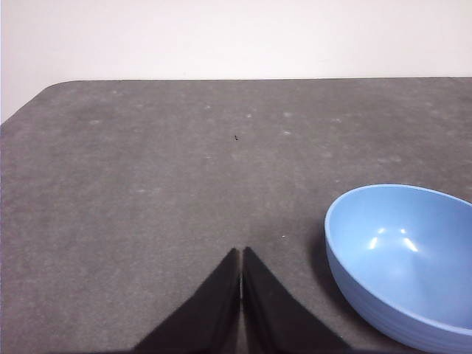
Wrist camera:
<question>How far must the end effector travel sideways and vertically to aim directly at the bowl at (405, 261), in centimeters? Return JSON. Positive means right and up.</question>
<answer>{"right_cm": 13.4, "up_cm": -9.2}</answer>
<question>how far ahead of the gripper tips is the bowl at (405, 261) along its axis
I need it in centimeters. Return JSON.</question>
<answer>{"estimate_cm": 13.2}</answer>
